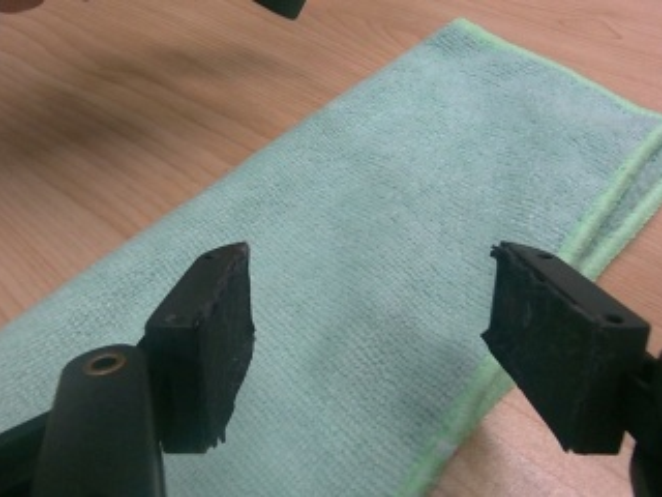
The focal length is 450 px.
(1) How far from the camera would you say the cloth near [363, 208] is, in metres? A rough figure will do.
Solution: About 0.17 metres.
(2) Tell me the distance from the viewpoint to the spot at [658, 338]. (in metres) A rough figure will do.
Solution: About 0.13 metres.
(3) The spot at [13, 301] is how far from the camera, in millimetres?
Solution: About 165 millimetres.
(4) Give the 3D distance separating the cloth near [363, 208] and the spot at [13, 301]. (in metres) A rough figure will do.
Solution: About 0.13 metres.
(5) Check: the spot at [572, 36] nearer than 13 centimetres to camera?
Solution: No.
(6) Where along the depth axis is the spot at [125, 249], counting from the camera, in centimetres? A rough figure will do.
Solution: About 17 centimetres.
